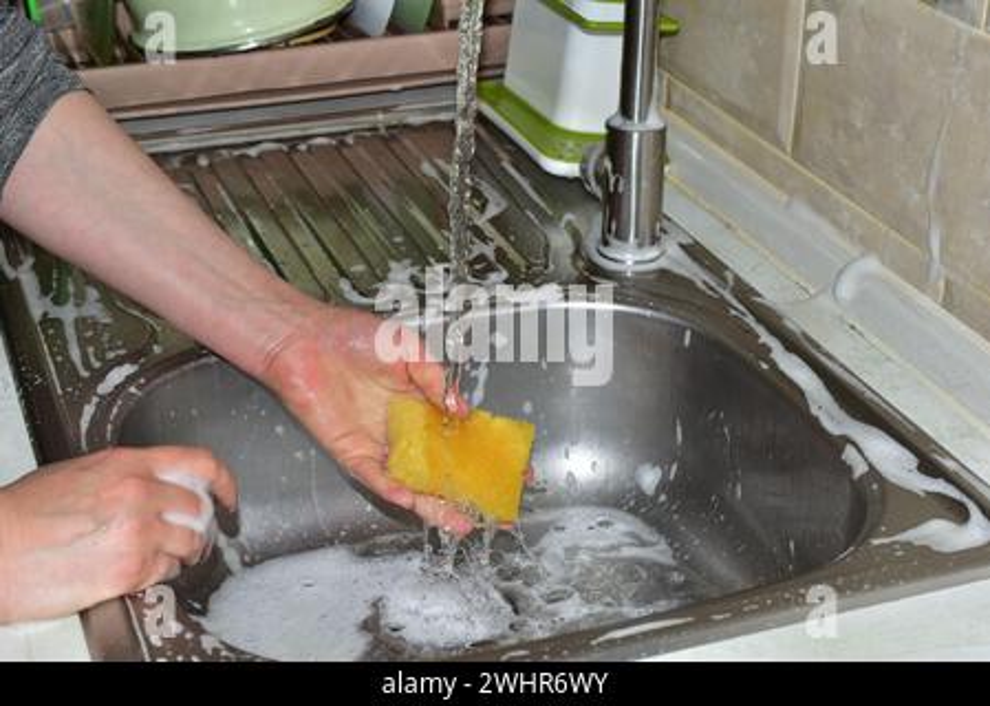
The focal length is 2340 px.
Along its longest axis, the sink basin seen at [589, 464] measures 0.4 m.
